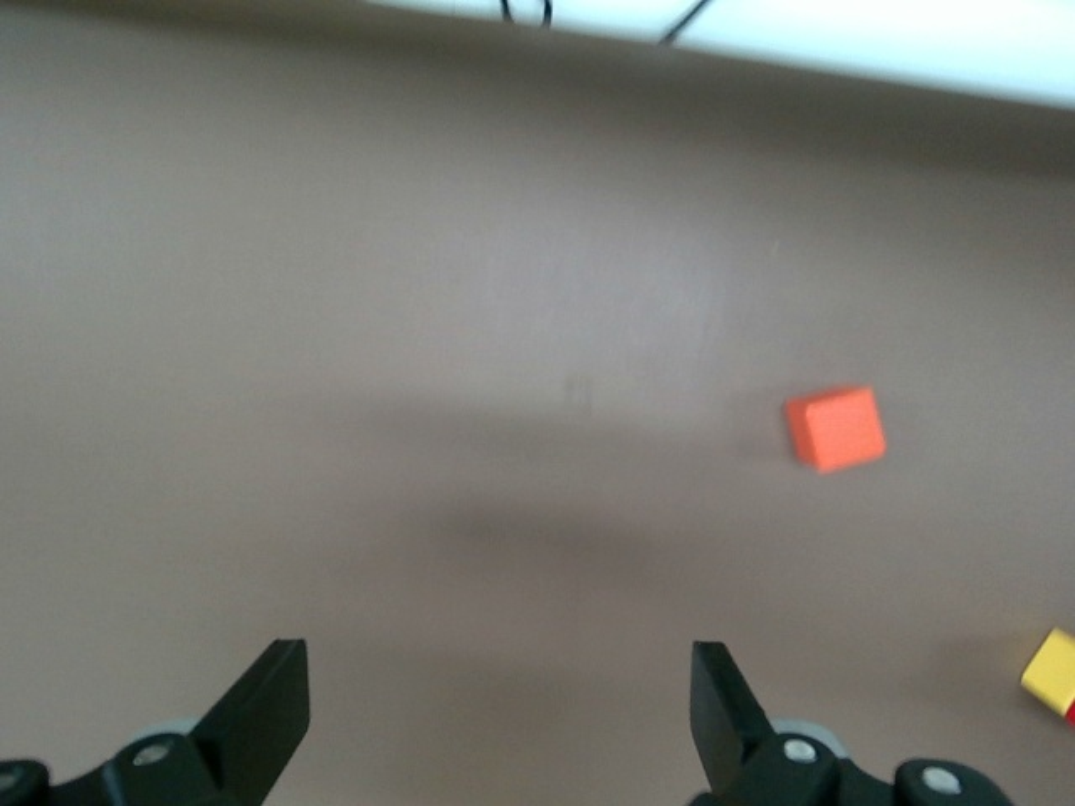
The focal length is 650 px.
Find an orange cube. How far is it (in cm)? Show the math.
Position in the image: (837, 435)
Endpoints: (794, 439), (878, 418)
Apparent size = √((878 - 794)² + (439 - 418)²) = 87 px
Real size ≈ 6.1 cm
Depth = focal length · real size / apparent size = 650 · 6.1 / 87 = 45.6 cm
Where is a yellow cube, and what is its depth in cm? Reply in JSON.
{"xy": [1050, 672], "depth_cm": 51.6}
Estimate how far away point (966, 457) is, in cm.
51.9
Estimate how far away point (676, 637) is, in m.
0.545
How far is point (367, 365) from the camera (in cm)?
53.6
